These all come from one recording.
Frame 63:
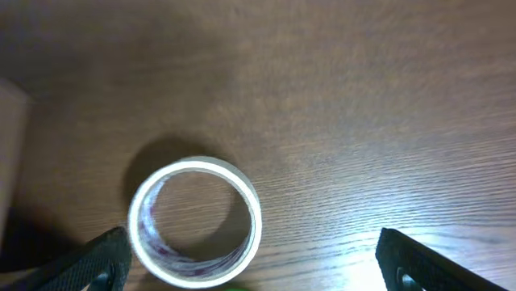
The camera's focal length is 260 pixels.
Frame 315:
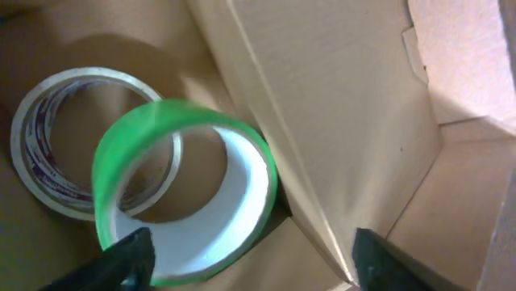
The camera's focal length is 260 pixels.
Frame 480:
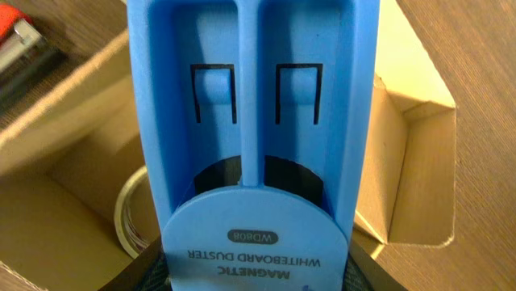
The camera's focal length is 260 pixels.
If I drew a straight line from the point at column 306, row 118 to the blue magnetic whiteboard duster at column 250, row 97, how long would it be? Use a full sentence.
The distance of the point at column 306, row 118 from the blue magnetic whiteboard duster at column 250, row 97 is about 1.7 centimetres.
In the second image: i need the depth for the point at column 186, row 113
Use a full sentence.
Seen from the camera, the point at column 186, row 113 lies at a depth of 12.1 centimetres.
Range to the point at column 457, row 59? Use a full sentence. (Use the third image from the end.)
The point at column 457, row 59 appears at a camera distance of 19.3 centimetres.
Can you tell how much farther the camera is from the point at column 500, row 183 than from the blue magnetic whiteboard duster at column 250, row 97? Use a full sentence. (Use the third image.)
The depth offset of the point at column 500, row 183 relative to the blue magnetic whiteboard duster at column 250, row 97 is 29.1 centimetres.
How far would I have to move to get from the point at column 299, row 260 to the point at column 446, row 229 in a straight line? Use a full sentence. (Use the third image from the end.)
The distance separating the point at column 299, row 260 and the point at column 446, row 229 is roughly 11.9 centimetres.
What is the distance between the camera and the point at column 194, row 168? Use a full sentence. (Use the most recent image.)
From where the picture was taken, the point at column 194, row 168 is about 7.5 centimetres away.
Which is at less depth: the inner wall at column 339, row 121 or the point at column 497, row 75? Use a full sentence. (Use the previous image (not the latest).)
Between the inner wall at column 339, row 121 and the point at column 497, row 75, the lens is nearest to the inner wall at column 339, row 121.
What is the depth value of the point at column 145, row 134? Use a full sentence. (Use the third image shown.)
Relative to the camera, the point at column 145, row 134 sits at a depth of 6.3 centimetres.
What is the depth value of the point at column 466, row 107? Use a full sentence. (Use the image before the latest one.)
The camera's distance to the point at column 466, row 107 comes out to 16.6 centimetres.
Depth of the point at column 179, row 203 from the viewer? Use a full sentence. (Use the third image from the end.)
The depth at the point at column 179, row 203 is 20.1 centimetres.
